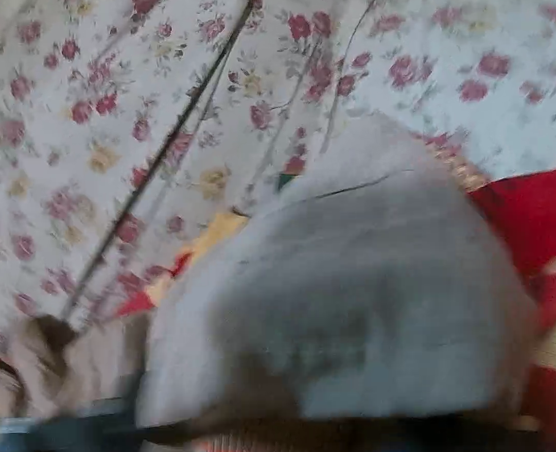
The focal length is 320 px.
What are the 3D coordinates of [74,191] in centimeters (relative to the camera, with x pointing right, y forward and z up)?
(-17.1, 23.0, 3.4)

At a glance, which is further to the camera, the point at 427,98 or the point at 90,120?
the point at 90,120

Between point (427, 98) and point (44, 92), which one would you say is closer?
point (427, 98)

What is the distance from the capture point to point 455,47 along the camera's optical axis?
0.516 ft

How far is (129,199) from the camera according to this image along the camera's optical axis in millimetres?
233

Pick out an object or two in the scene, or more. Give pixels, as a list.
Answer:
- jacket (340, 290)

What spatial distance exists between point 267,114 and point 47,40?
0.240 m

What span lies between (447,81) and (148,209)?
23.1cm

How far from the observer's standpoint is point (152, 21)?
0.226 metres

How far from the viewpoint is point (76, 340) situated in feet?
0.747

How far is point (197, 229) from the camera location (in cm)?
25.2

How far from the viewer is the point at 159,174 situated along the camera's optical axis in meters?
0.233

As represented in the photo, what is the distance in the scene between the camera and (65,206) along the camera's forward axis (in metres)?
0.231

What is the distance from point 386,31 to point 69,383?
1.257 feet

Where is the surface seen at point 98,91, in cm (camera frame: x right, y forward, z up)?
(-15.4, 22.9, 12.3)

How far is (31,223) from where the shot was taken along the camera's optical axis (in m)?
0.229

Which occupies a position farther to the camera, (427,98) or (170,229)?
(170,229)

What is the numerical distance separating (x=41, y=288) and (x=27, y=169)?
0.381 ft
